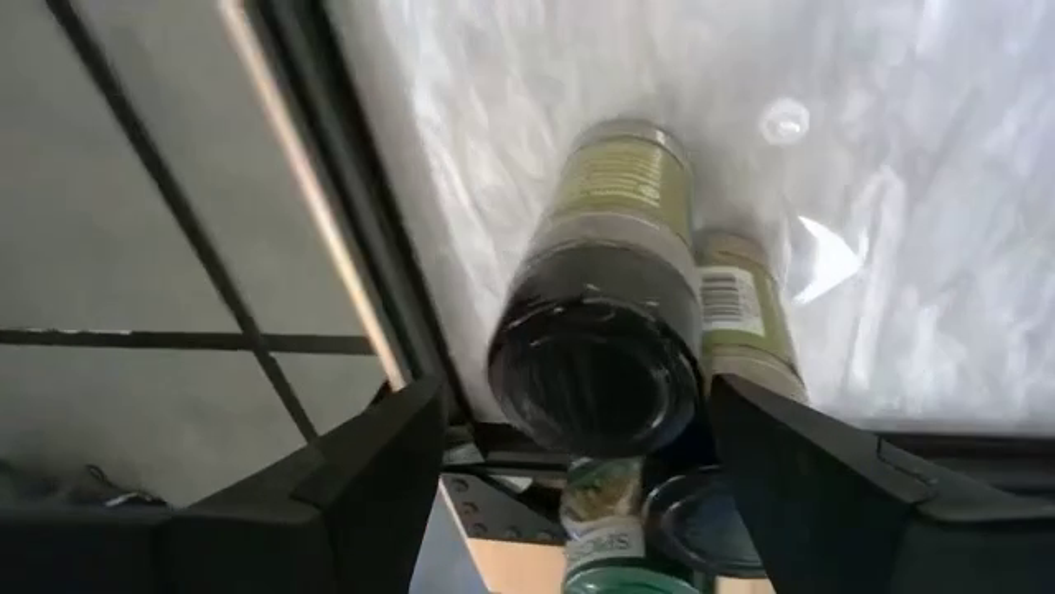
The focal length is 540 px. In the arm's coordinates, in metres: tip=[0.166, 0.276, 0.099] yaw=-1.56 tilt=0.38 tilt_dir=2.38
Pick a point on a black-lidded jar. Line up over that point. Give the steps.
Black-lidded jar: pixel (597, 357)
Spot straight below the gripper: (581, 396)
Gap right in the image ≈ 0.003 m
Gap up in the image ≈ 0.013 m
Image right, in the arm's axes = (cos(yaw), sin(yaw)) = (cos(-1.56), sin(-1.56)) = (0.011, -1.000)
Image up, in the arm's axes = (-sin(yaw), cos(yaw)) = (1.000, 0.011)
Move = gap right × image right + gap up × image up = 0.003 × (0.011, -1.000) + 0.013 × (1.000, 0.011) = (0.013, -0.003) m
Target = tip + move = (0.166, 0.276) + (0.013, -0.003) = (0.179, 0.273) m
Length of the move = √(0.013² + (-0.003)²) = 0.013 m
Lined up to begin with (within 0.02 m)? 0.013 < 0.02, so yes
